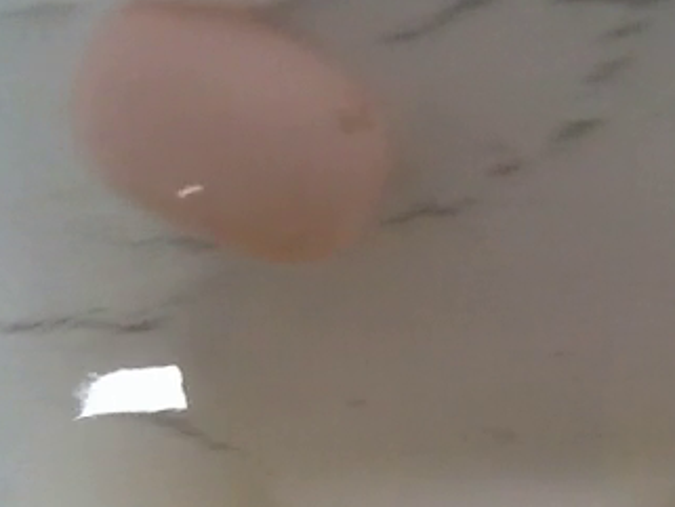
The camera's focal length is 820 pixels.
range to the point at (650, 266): 65 millimetres
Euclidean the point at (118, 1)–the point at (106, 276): 24 millimetres
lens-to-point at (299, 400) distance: 78 millimetres
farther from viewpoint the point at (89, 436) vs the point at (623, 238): the point at (89, 436)
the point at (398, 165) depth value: 66 millimetres
